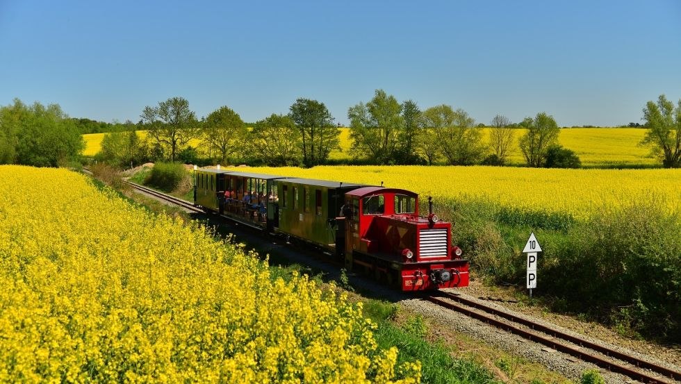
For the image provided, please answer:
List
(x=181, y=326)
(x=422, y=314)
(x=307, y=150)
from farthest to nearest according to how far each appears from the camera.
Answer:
(x=307, y=150)
(x=422, y=314)
(x=181, y=326)

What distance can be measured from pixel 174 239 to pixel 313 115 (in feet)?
205

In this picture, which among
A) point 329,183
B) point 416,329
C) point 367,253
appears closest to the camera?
point 416,329

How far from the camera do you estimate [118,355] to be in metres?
6.51

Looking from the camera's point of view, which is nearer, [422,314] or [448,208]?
[422,314]

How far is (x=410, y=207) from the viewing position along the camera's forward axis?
17.7 metres

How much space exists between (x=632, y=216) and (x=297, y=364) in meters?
12.2

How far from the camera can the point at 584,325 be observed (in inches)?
528

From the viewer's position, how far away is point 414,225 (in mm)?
15508

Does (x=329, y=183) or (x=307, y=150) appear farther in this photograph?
(x=307, y=150)

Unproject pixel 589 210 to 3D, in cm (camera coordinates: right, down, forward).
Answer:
(898, 68, 2042)

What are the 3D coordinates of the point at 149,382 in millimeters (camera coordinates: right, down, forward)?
(-1866, 1856, 5523)

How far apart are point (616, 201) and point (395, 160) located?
162ft

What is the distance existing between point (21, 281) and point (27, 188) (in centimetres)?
2161

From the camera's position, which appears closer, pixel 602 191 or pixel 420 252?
pixel 420 252

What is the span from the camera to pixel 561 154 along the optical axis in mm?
58344

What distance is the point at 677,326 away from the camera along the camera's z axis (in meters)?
12.5

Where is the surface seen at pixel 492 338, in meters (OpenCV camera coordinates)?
(3.27, 3.16, 12.20)

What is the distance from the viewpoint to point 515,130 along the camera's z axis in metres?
78.1

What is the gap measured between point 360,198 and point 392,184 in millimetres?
18984

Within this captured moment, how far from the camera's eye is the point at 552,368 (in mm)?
10625

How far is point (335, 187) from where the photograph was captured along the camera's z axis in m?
19.2

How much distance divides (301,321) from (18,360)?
3526mm
